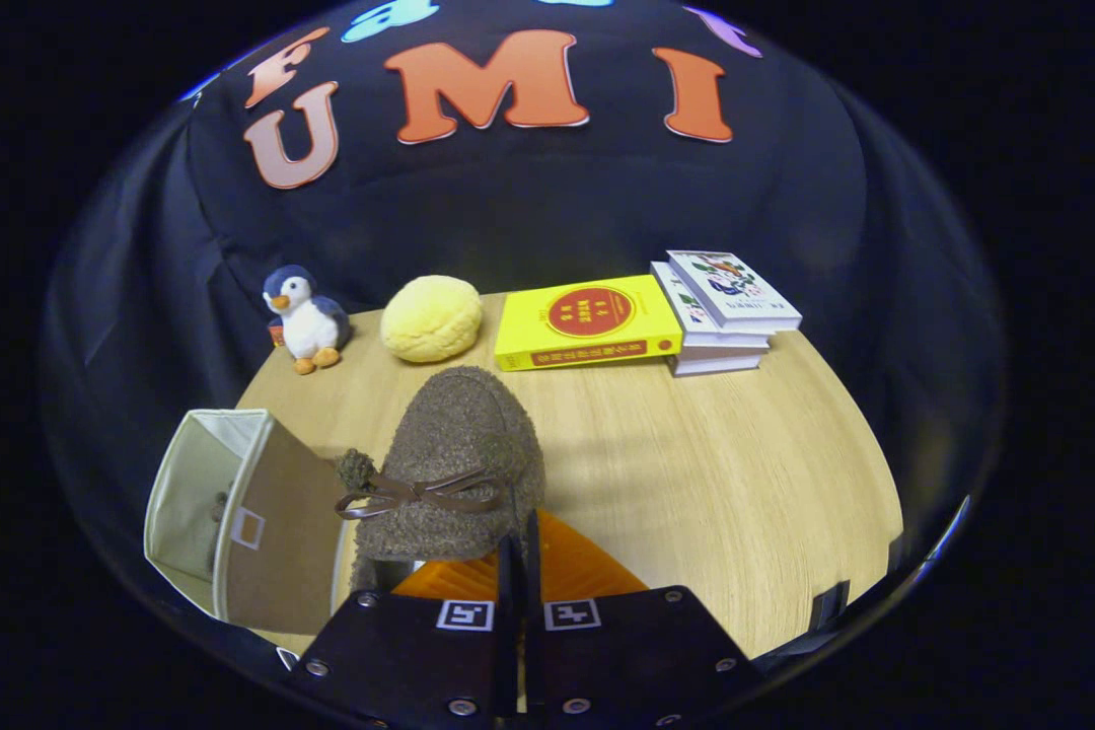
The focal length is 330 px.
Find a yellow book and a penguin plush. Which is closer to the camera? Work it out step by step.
Yellow book: at (595, 320), depth: about 48.5 cm
Penguin plush: at (315, 322), depth: about 54.8 cm
Depths: 48.5 < 54.8
Answer: yellow book
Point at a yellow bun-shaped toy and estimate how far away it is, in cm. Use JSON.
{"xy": [433, 310], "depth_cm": 48.7}
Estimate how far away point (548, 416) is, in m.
0.437
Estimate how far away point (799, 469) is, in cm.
30.5
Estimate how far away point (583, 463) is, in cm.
37.9
